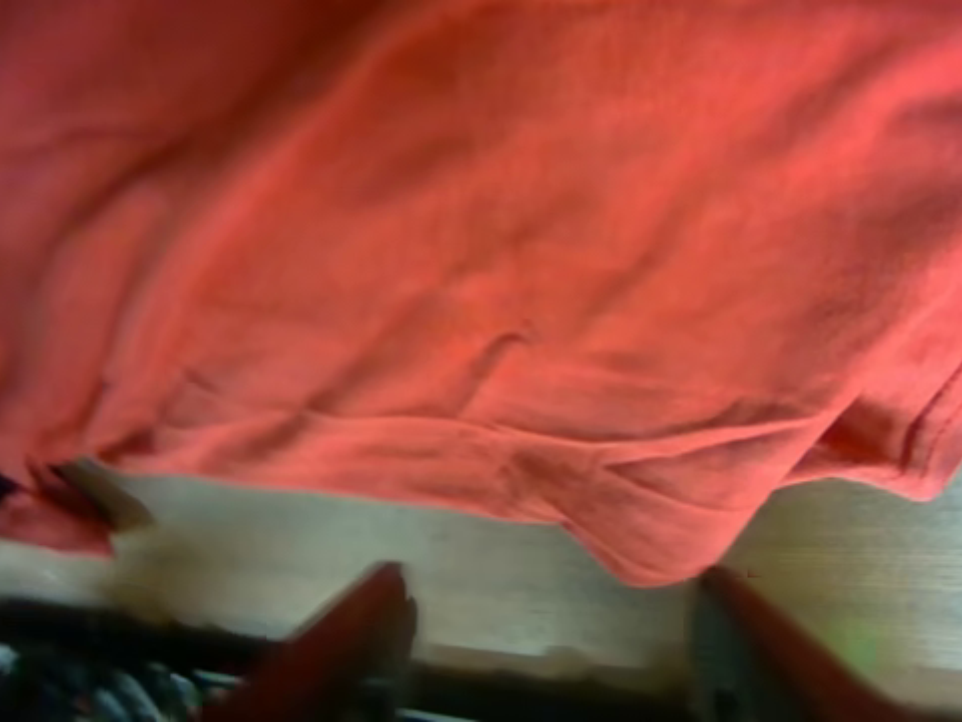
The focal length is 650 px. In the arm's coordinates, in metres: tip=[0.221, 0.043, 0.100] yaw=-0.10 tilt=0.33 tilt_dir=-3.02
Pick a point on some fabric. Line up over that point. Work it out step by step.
Fabric: pixel (592, 267)
Going straight down, the gripper lands at: (667, 320)
Offset right in the image ≈ -0.022 m
Offset up in the image ≈ 0.011 m
Image right, in the arm's axes = (cos(yaw), sin(yaw)) = (cos(-0.10), sin(-0.10)) = (0.995, -0.100)
Image up, in the arm's axes = (-sin(yaw), cos(yaw)) = (0.100, 0.995)
Move = offset right × image right + offset up × image up = -0.022 × (0.995, -0.100) + 0.011 × (0.100, 0.995) = (-0.021, 0.013) m
Goal = tip + move = (0.221, 0.043) + (-0.021, 0.013) = (0.200, 0.056) m
Length of the move = √((-0.021)² + 0.013²) = 0.025 m
Lined up to begin with (within 0.02 m)? 0.025 ≥ 0.02, so no
